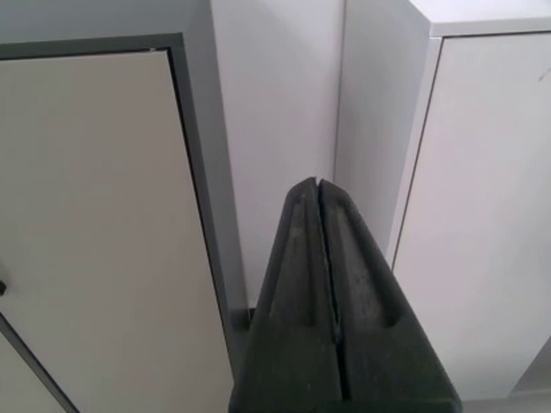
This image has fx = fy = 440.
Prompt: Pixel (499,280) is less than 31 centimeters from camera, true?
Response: no

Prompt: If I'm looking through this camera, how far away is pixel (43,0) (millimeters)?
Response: 354 millimeters

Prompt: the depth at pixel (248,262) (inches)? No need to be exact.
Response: 36 inches

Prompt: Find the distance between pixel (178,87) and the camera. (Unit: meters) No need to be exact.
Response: 0.34 meters

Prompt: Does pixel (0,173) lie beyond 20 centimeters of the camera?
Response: yes

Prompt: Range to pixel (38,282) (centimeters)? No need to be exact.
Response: 46 centimeters

